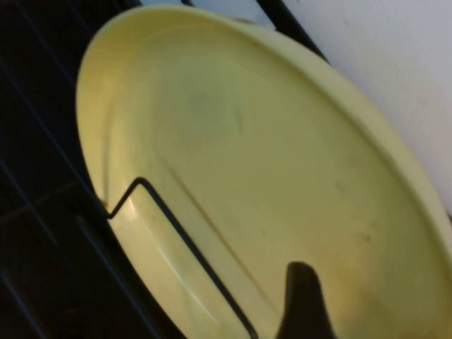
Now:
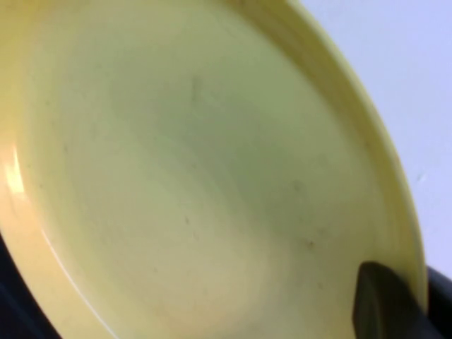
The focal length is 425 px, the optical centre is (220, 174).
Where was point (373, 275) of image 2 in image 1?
on the gripper
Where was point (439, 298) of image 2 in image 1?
on the gripper
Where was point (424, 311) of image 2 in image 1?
on the gripper
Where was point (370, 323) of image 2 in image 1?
on the gripper
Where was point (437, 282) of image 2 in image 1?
on the gripper
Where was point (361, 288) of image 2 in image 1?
on the gripper
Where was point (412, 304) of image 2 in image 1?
on the gripper
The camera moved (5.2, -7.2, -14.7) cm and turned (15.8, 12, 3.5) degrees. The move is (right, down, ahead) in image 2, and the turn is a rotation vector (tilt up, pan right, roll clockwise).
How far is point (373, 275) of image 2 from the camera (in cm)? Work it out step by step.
Match in image 1: it moves with the camera, so can't triangulate
Depth ≈ 10.3 cm
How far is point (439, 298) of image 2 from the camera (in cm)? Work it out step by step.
Match in image 1: it moves with the camera, so can't triangulate
Depth ≈ 9.4 cm
